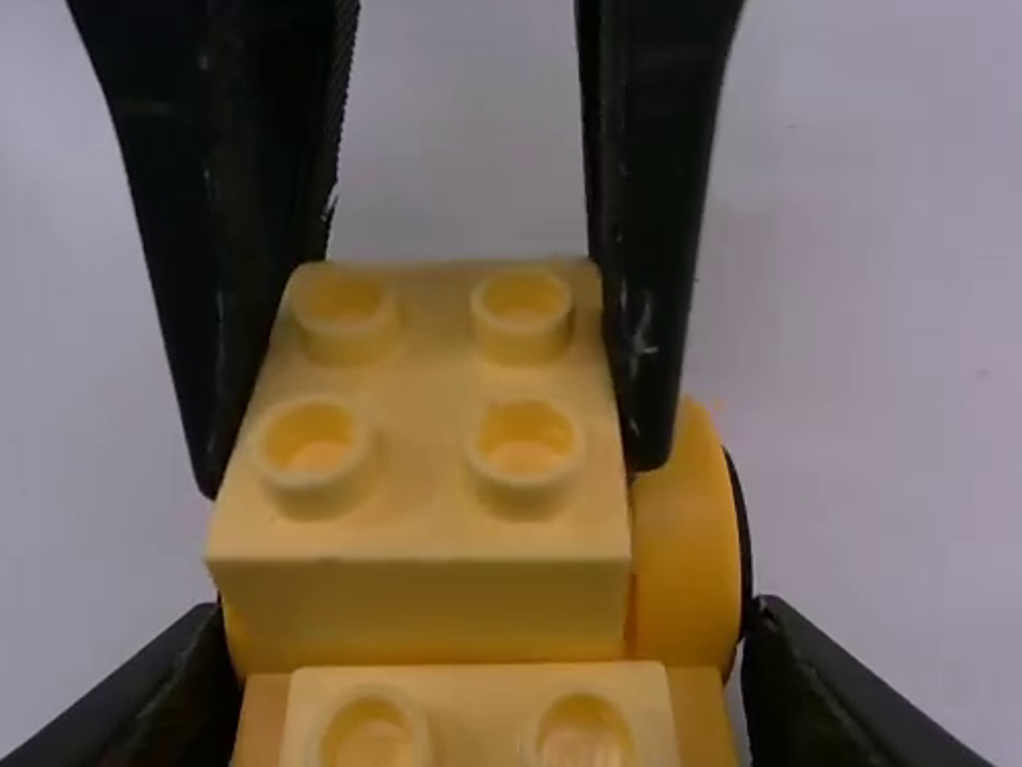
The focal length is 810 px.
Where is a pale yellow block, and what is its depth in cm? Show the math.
Location: (555, 745)
Endpoints: (282, 749), (676, 749)
Span in pixels = 676 - 282 = 394 px
Actual span ~ 3.1 cm
Distance from the camera = focal length * actual span / span in pixels = 810 * 3.1 / 394 = 6.4 cm
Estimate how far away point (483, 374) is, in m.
0.076
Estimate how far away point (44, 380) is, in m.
0.141
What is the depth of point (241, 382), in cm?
7.2
